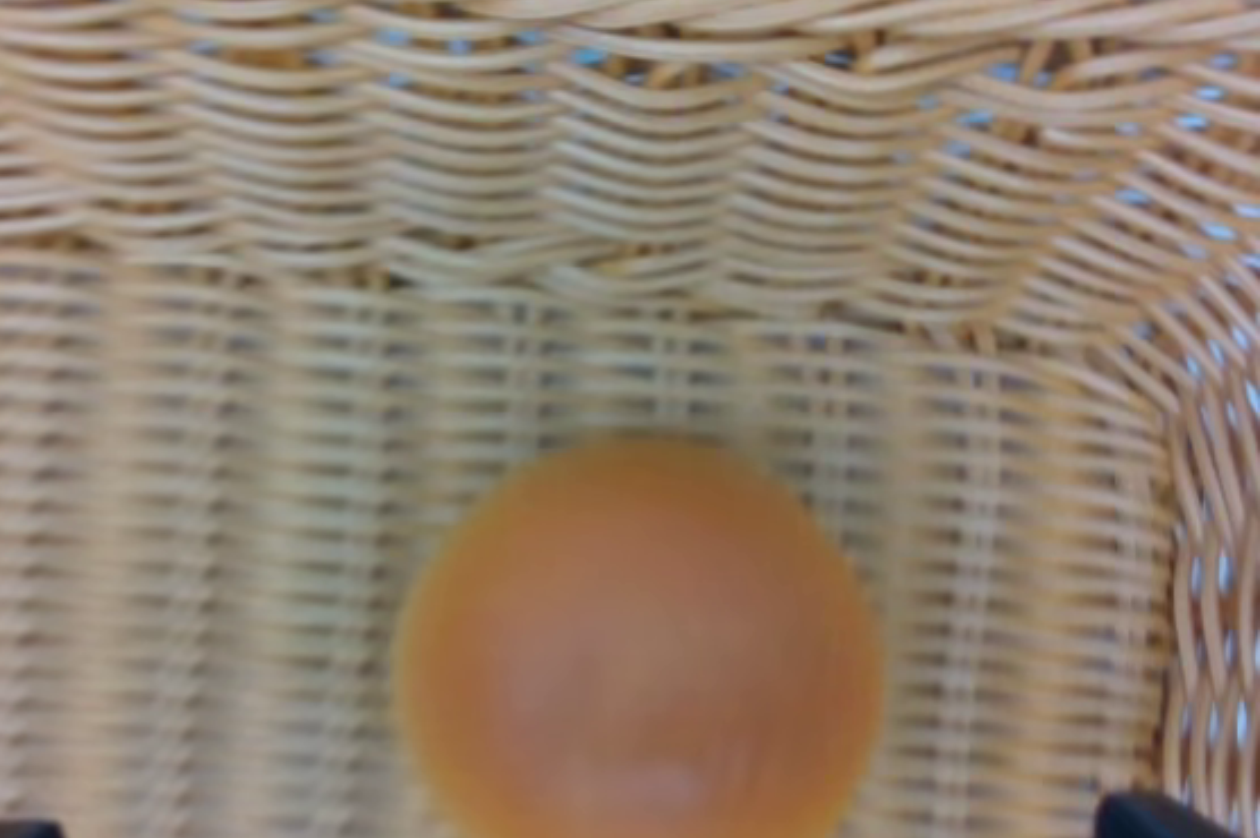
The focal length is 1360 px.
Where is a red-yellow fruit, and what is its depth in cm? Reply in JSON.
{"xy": [637, 673], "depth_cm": 17.3}
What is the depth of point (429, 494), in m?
0.22
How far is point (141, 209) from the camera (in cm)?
20.9
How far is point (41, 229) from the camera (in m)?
0.21
